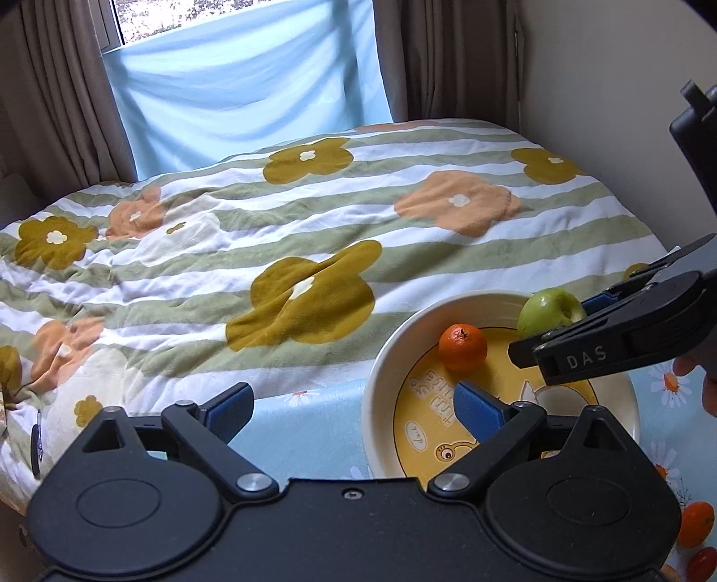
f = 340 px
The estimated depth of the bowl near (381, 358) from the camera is 9 in.
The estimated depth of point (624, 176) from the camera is 27 in.
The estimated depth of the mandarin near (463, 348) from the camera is 9 in.
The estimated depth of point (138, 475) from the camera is 2 in.
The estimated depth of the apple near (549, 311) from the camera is 7 in.
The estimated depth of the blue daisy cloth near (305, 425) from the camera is 9 in.
